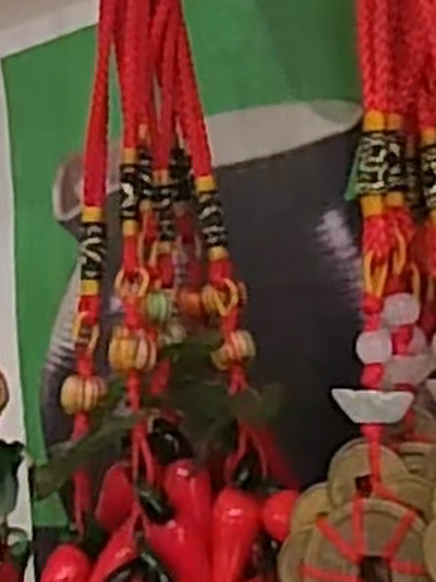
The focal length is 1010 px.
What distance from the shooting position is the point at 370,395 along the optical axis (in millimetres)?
172

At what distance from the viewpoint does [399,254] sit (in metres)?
0.18

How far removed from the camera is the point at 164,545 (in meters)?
0.20

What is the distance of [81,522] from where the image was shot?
0.21 meters

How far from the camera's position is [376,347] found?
6.86 inches

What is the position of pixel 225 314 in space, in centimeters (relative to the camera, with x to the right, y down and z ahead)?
(0.2, 0.5, 21.1)

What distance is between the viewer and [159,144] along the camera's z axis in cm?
22.1

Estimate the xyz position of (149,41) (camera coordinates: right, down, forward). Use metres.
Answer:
(-0.015, -0.055, 0.218)

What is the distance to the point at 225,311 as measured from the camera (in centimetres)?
21.2

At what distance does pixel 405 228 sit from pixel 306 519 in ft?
0.18

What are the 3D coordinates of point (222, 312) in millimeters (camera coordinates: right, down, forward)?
(1, 4, 212)

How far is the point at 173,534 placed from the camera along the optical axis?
19.7 centimetres

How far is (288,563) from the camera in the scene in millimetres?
177

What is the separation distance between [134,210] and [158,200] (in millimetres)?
12

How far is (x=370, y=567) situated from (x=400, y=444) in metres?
0.02
